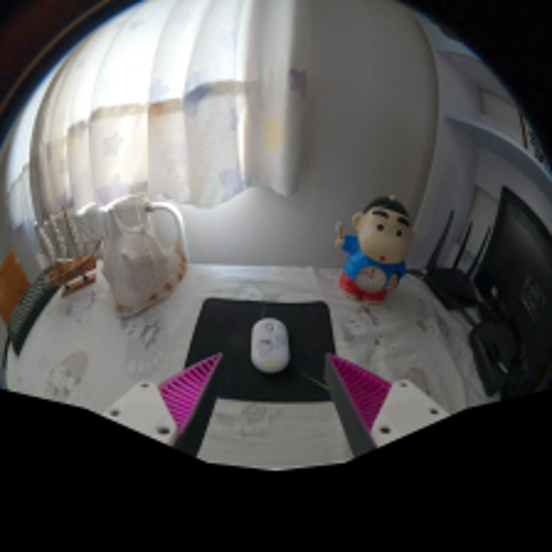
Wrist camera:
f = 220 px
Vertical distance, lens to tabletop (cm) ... 32
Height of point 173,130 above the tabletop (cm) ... 31
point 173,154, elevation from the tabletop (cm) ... 24
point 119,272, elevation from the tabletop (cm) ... 10
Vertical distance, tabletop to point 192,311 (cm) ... 0
